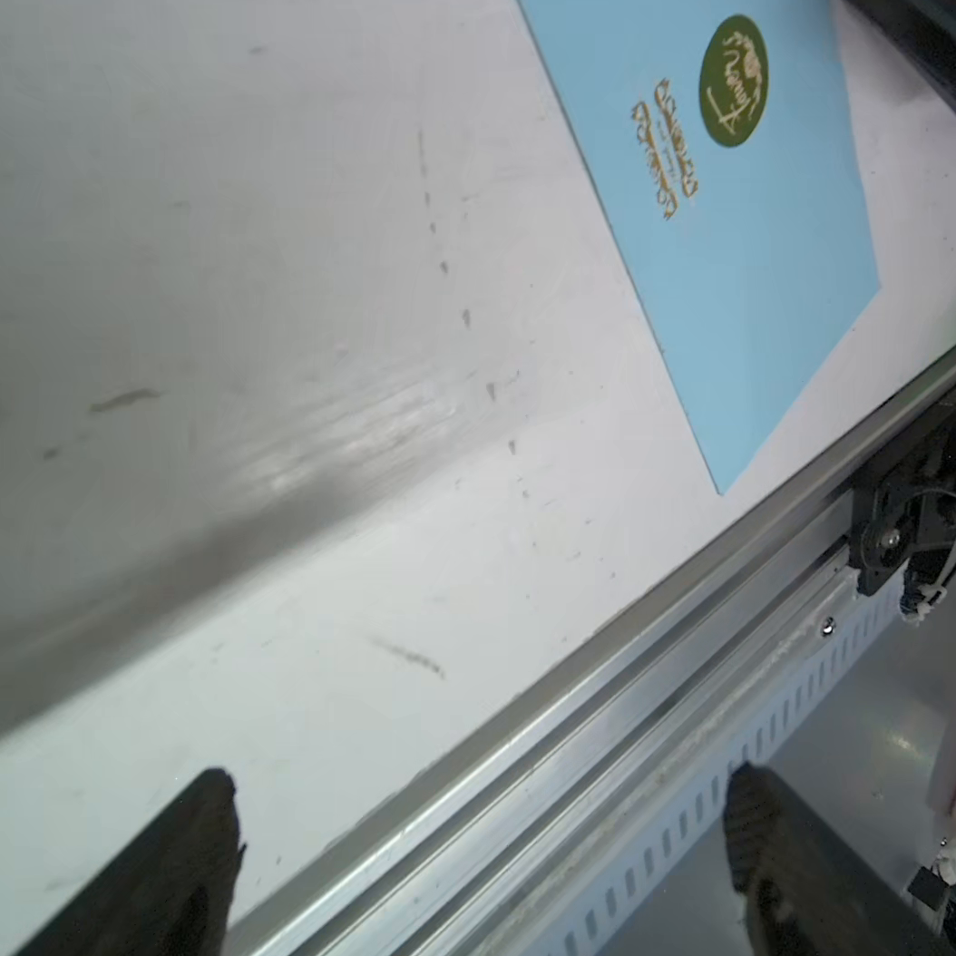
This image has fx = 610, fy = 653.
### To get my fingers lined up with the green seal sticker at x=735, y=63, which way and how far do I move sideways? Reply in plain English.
From here, 6.5 centimetres right.

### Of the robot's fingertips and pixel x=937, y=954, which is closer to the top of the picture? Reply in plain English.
The robot's fingertips are closer to the top edge than pixel x=937, y=954.

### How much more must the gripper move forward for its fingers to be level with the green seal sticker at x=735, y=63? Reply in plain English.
Around 13.4 centimetres to go.

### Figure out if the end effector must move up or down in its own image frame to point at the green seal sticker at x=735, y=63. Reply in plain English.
Up.

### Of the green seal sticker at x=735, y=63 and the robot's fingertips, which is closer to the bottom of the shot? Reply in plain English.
The robot's fingertips are nearer the bottom of the shot than the green seal sticker at x=735, y=63.

